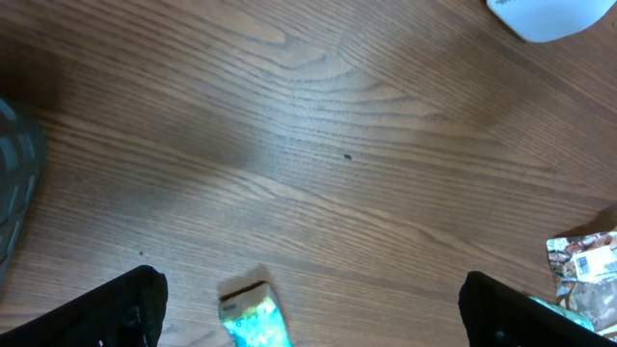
Operator question: how far should I jog the arm left/right and up/down to center on the teal packet at x=249, y=311? (Unit: centimeters) Reply in plain English. Answer: Slide 5cm to the left and 16cm down.
How far in front of the tool tip does the teal packet at x=249, y=311 sit along the gripper's axis, ignoring sideways offset? (Unit: centimeters) Reply in plain English. Answer: Looks like 13cm.
